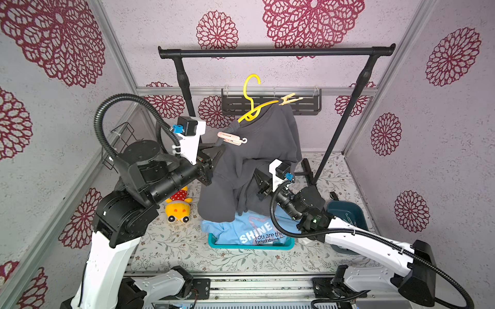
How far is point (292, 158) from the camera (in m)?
0.680
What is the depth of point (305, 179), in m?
1.107
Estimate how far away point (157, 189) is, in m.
0.361
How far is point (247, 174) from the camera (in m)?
0.580
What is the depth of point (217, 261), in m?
0.826
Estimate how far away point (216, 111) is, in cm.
105.8
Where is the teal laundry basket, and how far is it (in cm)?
(289, 247), 76.3 cm
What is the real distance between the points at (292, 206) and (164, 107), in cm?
87.3
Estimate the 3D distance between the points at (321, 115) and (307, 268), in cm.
79.2
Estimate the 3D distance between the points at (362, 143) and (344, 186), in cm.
28.6
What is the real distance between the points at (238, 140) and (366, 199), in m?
0.965
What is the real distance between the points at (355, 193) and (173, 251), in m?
0.964
